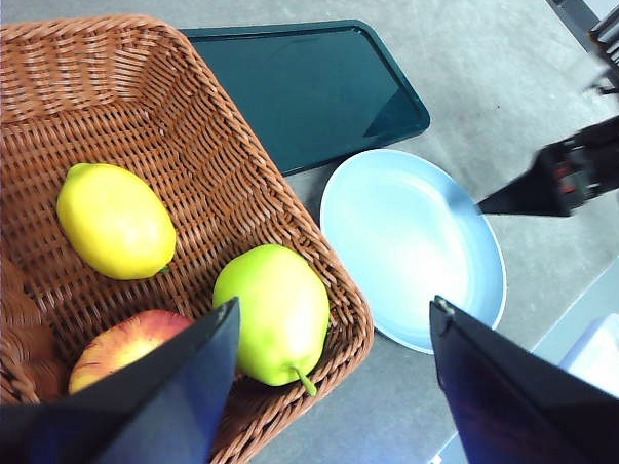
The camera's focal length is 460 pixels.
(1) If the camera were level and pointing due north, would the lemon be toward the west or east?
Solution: West.
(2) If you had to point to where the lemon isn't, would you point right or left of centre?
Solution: Right.
